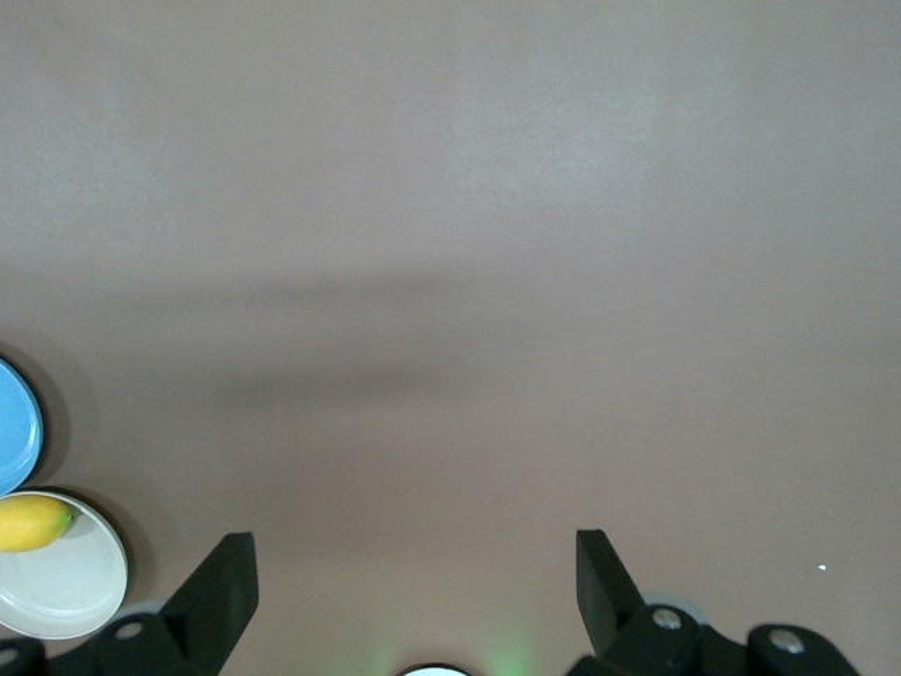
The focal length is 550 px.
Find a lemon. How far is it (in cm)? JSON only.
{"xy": [33, 520], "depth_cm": 59.8}
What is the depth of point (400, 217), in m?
0.57
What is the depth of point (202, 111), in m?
0.55
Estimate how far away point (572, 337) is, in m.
0.59
